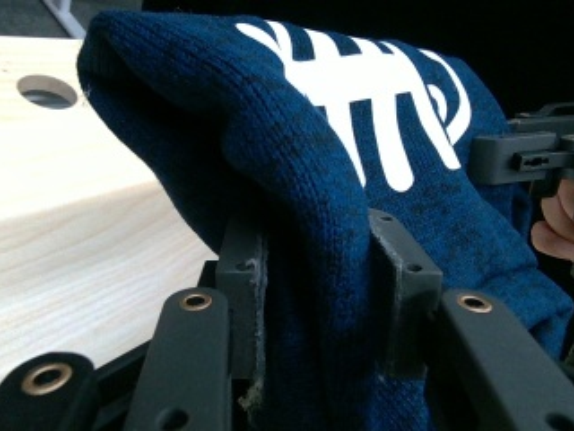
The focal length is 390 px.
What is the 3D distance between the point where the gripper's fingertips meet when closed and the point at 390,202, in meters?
0.048

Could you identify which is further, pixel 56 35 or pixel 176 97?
pixel 56 35

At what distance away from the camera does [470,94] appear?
21.2 cm

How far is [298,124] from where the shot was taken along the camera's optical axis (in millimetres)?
83

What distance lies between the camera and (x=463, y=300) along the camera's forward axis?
0.238 ft

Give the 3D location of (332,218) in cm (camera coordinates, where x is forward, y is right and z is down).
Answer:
(8.3, 1.0, 0.1)

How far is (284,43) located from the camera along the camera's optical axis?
0.123m

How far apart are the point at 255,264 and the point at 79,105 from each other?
1.212 ft

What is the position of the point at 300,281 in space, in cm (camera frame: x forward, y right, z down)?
(9.5, 0.3, 1.6)

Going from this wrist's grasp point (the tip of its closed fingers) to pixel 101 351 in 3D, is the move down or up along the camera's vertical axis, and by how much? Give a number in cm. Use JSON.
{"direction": "down", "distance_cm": 7.9}

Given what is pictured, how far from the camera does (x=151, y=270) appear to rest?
0.979ft

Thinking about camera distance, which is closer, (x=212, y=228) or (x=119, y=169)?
(x=212, y=228)

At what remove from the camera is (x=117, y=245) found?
0.974 ft

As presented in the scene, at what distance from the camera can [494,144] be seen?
0.629 ft

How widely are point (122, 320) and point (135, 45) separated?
0.223 meters

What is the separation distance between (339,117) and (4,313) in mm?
230

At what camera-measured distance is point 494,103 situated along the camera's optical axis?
8.65 inches

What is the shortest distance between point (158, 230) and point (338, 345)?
0.268 meters

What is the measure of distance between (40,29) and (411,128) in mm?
1821

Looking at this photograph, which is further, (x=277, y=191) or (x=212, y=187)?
(x=212, y=187)

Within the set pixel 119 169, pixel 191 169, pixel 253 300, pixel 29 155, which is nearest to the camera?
pixel 253 300

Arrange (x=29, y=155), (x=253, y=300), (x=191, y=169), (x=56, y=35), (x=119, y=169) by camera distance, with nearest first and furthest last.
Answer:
1. (x=253, y=300)
2. (x=191, y=169)
3. (x=29, y=155)
4. (x=119, y=169)
5. (x=56, y=35)

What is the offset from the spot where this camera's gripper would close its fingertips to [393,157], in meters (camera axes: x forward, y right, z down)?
(0.042, 0.036, -0.031)

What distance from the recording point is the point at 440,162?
170 mm

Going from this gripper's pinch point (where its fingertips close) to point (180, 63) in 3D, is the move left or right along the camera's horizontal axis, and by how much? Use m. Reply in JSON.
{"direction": "left", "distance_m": 0.030}

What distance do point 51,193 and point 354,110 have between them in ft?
0.847

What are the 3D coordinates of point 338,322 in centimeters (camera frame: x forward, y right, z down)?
(8.5, 1.1, 2.3)
